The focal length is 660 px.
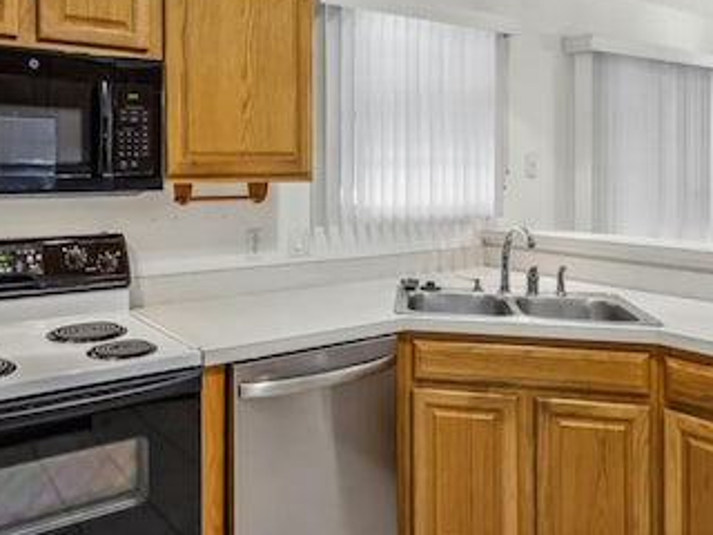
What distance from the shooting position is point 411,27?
112 inches

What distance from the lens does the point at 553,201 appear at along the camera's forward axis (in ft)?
12.1

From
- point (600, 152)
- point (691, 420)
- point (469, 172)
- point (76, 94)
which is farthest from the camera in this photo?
point (600, 152)

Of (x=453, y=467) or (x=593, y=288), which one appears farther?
(x=593, y=288)

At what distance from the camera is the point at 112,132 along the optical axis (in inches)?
70.0

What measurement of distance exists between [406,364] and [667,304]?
1.02 metres

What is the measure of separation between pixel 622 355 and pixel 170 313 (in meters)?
1.42

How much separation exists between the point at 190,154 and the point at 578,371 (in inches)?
53.9

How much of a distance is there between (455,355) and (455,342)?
42 mm

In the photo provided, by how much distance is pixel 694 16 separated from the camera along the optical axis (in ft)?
14.3

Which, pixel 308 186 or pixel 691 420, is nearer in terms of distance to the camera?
pixel 691 420

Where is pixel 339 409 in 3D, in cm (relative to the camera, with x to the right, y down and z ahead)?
(-6, 41, 204)

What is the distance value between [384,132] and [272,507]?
158cm

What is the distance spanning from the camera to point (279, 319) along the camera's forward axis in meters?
2.11

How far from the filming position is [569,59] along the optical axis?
11.8 ft

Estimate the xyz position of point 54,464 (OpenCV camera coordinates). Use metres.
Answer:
(-0.69, 0.45, 1.49)

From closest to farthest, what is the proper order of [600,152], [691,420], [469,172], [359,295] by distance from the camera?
1. [691,420]
2. [359,295]
3. [469,172]
4. [600,152]

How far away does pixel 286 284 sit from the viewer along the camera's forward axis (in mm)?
2616

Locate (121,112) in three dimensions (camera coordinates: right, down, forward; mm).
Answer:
(-676, -444, 1790)

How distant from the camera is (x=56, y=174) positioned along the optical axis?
1.70 metres

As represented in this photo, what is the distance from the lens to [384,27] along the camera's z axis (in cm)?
276

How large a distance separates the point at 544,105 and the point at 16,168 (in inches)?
108

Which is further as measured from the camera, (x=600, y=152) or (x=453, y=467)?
(x=600, y=152)
